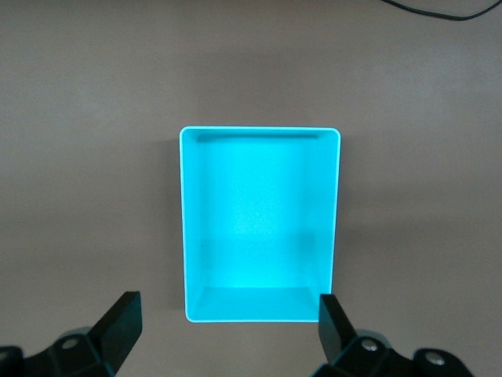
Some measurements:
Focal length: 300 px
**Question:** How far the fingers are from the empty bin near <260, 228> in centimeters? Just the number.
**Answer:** 40.5

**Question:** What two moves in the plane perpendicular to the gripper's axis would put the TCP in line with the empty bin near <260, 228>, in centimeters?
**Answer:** right 2.9 / down 6.0

